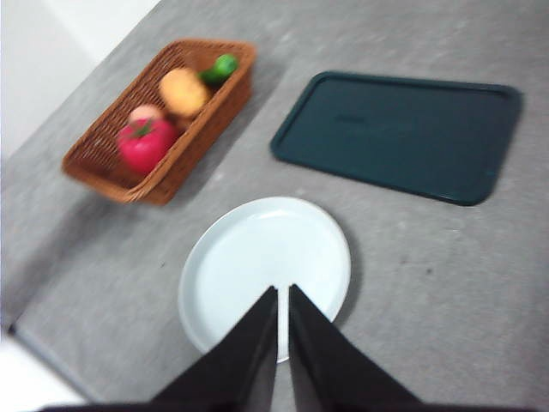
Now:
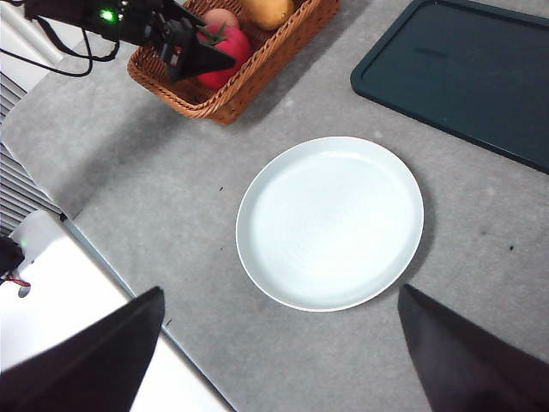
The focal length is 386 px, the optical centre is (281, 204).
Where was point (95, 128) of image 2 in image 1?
[33, 228]
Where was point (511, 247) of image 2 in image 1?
[429, 271]
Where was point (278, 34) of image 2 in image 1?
[197, 121]
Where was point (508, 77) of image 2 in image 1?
[398, 129]
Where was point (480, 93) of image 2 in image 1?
[378, 144]
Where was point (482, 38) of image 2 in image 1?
[372, 100]
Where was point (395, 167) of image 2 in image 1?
[319, 217]
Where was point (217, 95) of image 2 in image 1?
[147, 179]
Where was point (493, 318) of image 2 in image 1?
[425, 338]
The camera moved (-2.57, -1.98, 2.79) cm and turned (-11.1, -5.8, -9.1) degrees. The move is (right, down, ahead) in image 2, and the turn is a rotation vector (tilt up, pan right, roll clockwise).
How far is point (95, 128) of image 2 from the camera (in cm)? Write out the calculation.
Same point in image 1: (33, 228)
Lens distortion: small
Corrected for the turn = (33, 228) rotated by (11.1, 5.8, 9.1) degrees = (87, 119)
Shift in y = 119 − 128 = -9 px, too small to triangulate
Estimated depth ≈ 59.5 cm
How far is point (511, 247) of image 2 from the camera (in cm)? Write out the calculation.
Same point in image 1: (429, 271)
Lens distortion: small
Corrected for the turn = (429, 271) rotated by (11.1, 5.8, 9.1) degrees = (465, 223)
Shift in x = 465 − 511 = -46 px
Pixels from centre = 465 − 281 = 184 px
Depth = (focal length × move right − pixels from centre × move ahead) ÷ shift = (386 × (-2.57) − 184 × 2.79) ÷ (-46) = (-992.02 − 513.36) ÷ (-46) = -1505.38 ÷ (-46) = 32.7 cm
